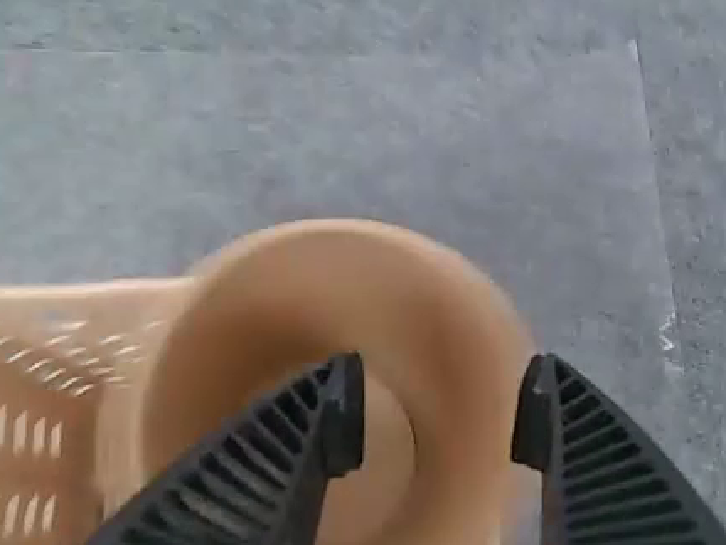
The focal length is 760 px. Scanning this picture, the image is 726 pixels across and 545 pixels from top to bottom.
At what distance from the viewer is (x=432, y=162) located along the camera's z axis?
0.384 meters

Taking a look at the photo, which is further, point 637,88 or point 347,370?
point 637,88

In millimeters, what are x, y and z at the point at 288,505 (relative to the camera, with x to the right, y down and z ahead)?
(-9, 30, 99)

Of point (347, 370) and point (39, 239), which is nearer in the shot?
point (347, 370)

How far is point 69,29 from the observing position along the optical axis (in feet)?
1.340

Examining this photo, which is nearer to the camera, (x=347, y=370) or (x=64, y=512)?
(x=347, y=370)

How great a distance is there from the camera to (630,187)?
0.381 metres

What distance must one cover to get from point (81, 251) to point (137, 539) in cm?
29.2

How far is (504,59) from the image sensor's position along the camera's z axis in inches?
16.04

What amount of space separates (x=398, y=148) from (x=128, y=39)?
0.153 metres

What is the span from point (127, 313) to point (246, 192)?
164 millimetres

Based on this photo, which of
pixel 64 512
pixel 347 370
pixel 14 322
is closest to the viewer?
pixel 347 370

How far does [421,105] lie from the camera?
15.59 inches

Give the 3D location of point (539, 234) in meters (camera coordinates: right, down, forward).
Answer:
(0.088, -0.019, 0.371)

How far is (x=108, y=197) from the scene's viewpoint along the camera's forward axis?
37.3cm

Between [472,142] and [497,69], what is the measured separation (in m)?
0.048

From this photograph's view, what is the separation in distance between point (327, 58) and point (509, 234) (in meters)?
0.136

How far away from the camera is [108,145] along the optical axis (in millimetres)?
383

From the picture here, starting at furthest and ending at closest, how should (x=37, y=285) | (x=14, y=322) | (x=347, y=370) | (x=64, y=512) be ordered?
(x=37, y=285) > (x=64, y=512) > (x=14, y=322) > (x=347, y=370)

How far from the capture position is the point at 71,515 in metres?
0.293

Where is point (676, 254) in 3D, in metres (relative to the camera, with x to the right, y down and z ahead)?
(0.156, -0.009, 0.368)

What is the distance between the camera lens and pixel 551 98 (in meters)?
0.399

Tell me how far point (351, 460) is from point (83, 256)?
0.876 ft
